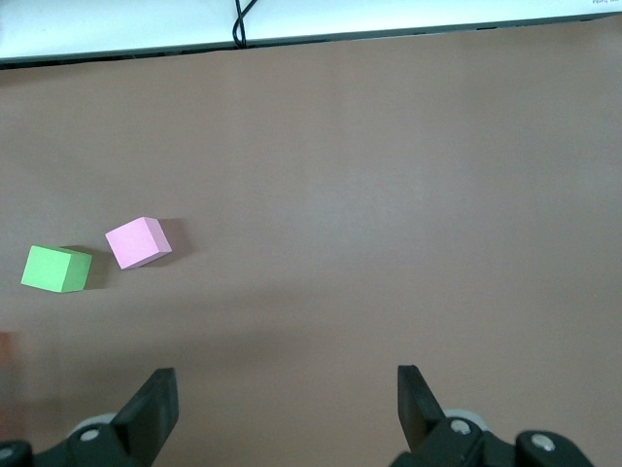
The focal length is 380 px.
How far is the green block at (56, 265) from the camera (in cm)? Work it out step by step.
True size ≈ 6.3 cm
Edges: (51, 290), (61, 248)
Size in pixels = √((61 − 51)² + (290 − 248)²) = 43 px
Depth = focal length × true size / size in pixels = 380 × 6.3 / 43 = 55.7 cm
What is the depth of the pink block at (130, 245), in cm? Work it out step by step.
True size ≈ 7.7 cm
Edges: (114, 254), (162, 231)
Size in pixels = √((162 − 114)² + (254 − 231)²) = 53 px
Depth = focal length × true size / size in pixels = 380 × 7.7 / 53 = 55.2 cm
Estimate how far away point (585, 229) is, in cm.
63.6
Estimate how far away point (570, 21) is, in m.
0.650
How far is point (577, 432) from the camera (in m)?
0.625
